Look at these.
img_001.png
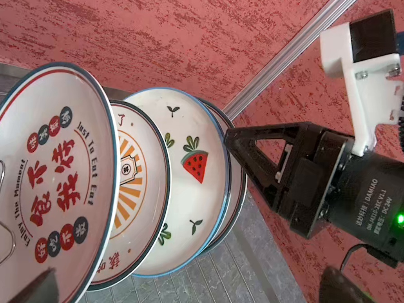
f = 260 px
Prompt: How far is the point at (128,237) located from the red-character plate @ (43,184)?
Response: They're about 9.0 centimetres apart.

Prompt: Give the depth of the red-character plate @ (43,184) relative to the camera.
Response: The red-character plate @ (43,184) sits about 23.2 centimetres away.

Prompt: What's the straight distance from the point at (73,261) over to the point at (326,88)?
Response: Around 67.2 centimetres, point to point.

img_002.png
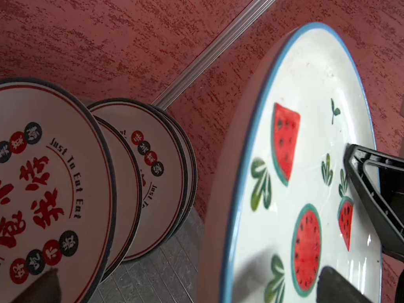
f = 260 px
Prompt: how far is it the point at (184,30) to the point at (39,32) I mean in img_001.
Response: I'd say 26.1 centimetres.

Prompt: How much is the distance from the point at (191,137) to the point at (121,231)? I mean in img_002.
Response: Close to 58.4 centimetres.

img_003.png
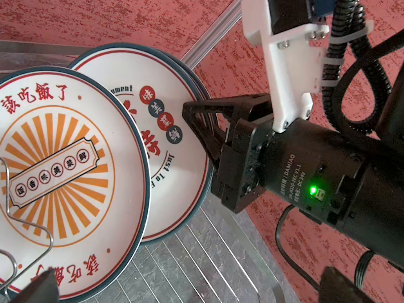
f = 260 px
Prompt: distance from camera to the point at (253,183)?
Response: Around 19.2 centimetres.

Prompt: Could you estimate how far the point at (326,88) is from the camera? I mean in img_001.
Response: Close to 67.9 centimetres.

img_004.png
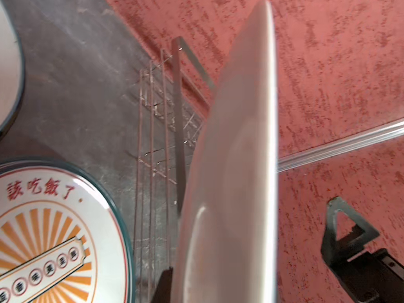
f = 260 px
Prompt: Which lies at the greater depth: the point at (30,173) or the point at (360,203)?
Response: I think the point at (360,203).

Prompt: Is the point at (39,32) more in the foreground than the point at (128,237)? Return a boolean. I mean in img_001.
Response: false

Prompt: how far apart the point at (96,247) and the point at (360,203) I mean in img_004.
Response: Roughly 80.6 centimetres.

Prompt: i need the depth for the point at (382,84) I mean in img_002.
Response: Maybe 65.8 centimetres.

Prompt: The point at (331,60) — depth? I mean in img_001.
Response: It's 19.1 centimetres away.

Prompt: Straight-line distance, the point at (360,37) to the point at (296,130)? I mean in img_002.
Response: It's about 70.6 centimetres.

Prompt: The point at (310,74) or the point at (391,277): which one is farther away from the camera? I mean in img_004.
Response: It would be the point at (310,74).

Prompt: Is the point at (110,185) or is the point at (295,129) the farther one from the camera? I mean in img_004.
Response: The point at (295,129) is the more distant one.

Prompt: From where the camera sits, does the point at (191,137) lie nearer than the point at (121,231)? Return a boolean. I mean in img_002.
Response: false

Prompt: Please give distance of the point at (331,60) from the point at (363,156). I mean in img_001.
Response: About 6.6 centimetres, straight-line.

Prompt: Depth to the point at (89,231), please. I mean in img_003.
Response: It's about 22.0 centimetres away.

